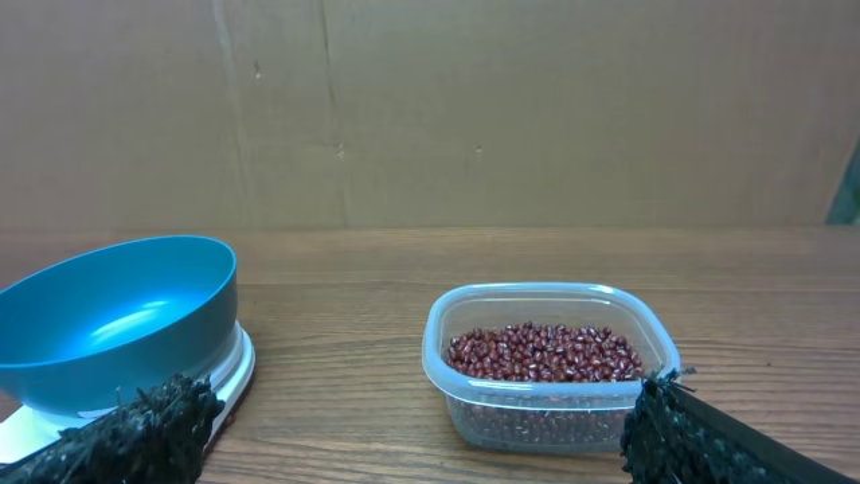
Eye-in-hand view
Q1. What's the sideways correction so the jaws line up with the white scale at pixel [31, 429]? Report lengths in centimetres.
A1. Something like 27.6 centimetres left.

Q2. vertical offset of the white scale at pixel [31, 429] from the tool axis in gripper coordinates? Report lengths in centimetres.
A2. It's 17.4 centimetres down.

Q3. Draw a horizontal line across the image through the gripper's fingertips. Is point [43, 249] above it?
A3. Yes.

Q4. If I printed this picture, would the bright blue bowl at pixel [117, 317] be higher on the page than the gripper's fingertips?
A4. Yes.

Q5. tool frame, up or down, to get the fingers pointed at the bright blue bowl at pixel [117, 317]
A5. The gripper should go down.

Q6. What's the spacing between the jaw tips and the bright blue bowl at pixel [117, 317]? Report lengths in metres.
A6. Roughly 0.384 metres.

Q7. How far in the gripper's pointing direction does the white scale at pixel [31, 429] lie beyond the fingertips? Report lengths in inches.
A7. Around 5.7 inches forward.

